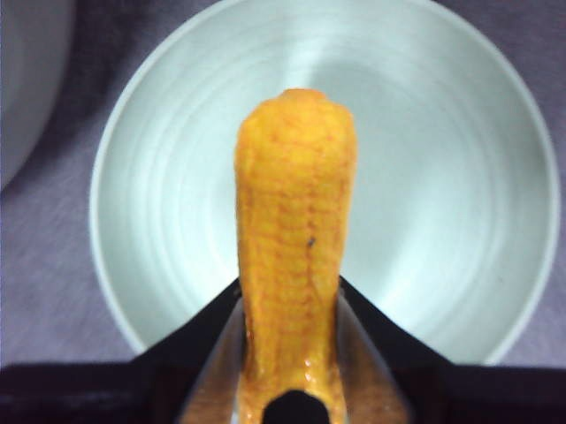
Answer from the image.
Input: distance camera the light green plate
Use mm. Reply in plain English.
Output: The camera sees the light green plate at a depth of 197 millimeters.
